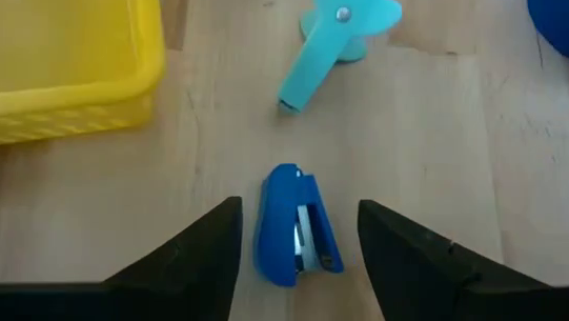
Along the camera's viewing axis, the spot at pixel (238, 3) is 0.145 meters out.
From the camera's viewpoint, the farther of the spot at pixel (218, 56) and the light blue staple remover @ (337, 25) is the spot at pixel (218, 56).
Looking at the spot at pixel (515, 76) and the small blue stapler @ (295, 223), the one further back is the spot at pixel (515, 76).
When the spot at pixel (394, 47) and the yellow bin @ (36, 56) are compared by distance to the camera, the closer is the yellow bin @ (36, 56).
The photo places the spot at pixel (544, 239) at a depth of 0.148 meters.
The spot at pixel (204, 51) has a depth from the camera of 0.137 meters.
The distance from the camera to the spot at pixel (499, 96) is 0.160 meters.
